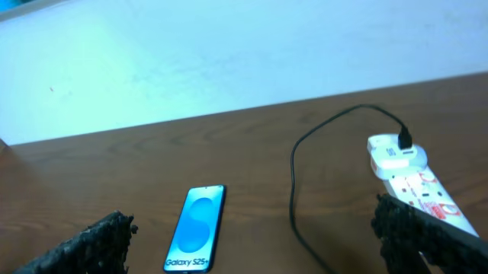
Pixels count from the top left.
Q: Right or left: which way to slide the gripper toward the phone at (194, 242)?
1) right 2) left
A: 2) left
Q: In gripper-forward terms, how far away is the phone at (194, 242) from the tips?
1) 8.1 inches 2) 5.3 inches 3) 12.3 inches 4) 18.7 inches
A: 1) 8.1 inches
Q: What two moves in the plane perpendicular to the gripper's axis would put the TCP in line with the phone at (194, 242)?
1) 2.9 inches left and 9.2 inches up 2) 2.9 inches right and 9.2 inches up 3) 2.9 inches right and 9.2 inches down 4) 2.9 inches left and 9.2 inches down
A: 4) 2.9 inches left and 9.2 inches down
